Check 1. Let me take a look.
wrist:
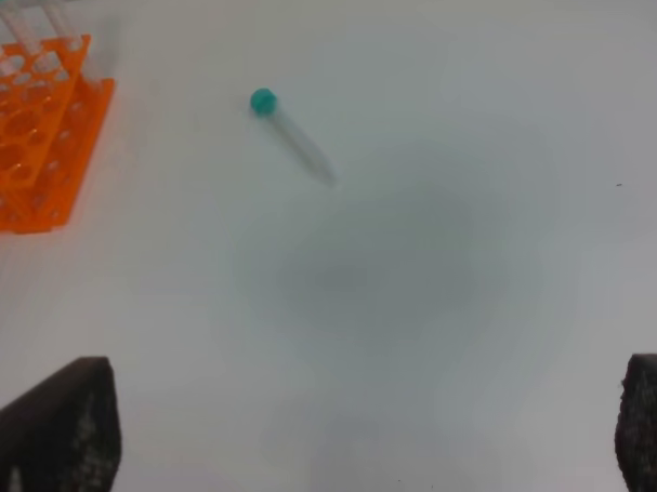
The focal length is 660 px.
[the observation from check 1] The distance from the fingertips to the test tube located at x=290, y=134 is 44 centimeters.
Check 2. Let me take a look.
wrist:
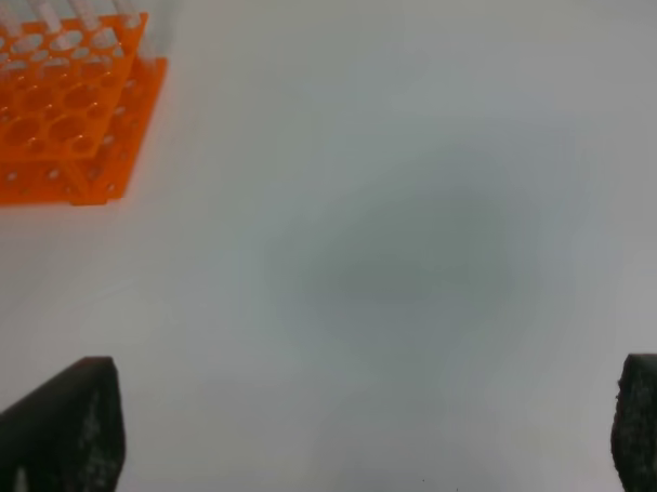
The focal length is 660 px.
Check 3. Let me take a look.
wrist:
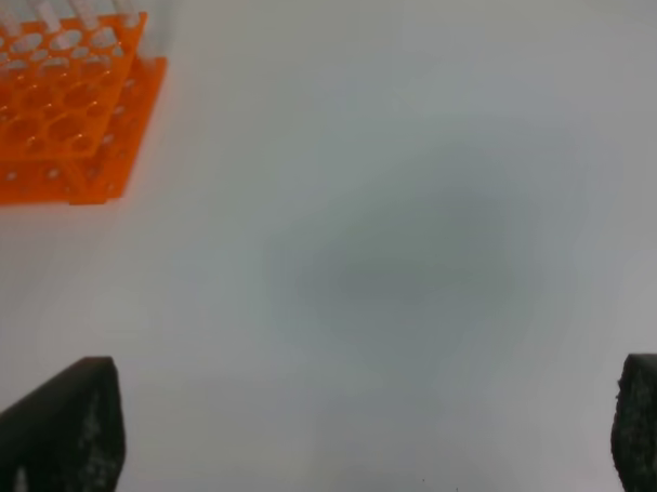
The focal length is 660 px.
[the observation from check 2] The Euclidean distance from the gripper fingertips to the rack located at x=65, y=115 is 45 centimeters.
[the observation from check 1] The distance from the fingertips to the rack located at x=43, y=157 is 43 centimeters.
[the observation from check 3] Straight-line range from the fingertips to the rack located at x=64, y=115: 44 centimeters.
